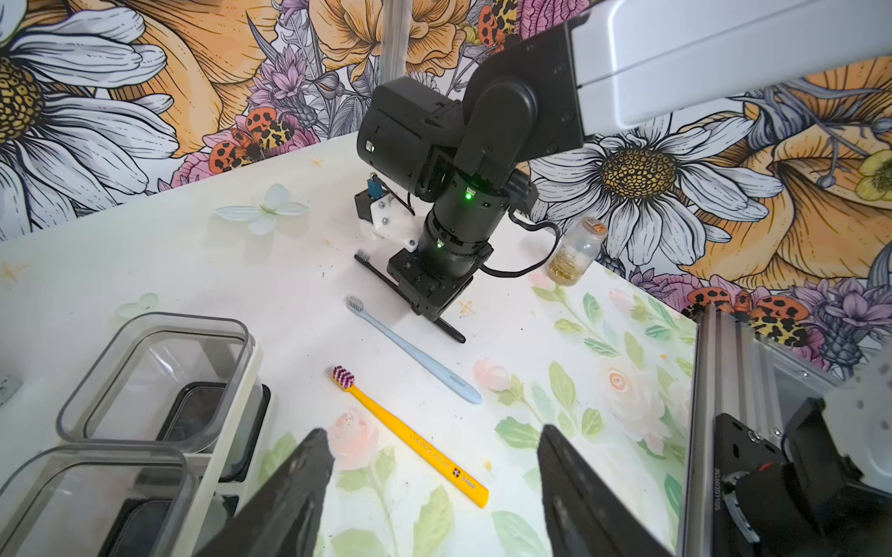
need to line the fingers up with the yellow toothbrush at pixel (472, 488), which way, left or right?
right
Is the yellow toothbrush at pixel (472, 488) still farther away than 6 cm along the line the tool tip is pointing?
yes
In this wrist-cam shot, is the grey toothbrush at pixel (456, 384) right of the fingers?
yes
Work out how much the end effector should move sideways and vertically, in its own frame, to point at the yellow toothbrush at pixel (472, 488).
right 3.1 cm, down 19.7 cm
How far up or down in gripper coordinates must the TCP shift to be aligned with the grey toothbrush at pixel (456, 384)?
down 16.7 cm
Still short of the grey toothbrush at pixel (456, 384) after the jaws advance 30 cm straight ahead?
no
